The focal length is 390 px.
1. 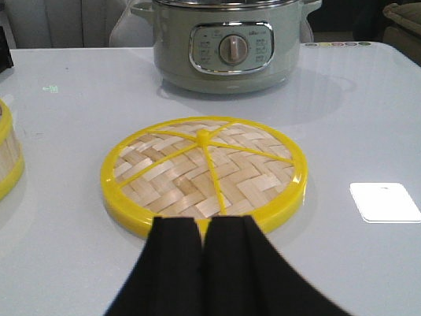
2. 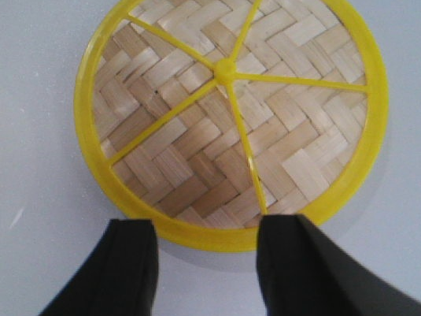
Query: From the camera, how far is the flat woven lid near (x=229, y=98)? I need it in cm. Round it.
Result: 25 cm
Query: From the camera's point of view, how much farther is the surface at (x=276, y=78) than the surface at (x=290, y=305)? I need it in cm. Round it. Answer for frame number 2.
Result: 18 cm
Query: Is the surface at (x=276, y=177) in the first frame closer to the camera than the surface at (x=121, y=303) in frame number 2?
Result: No
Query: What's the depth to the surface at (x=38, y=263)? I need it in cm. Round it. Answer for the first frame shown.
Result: 33 cm
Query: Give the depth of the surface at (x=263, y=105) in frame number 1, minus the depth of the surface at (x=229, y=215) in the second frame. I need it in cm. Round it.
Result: 34 cm
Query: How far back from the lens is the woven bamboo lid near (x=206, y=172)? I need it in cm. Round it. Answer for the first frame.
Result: 38 cm
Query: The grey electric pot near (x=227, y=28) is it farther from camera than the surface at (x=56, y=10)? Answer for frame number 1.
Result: No
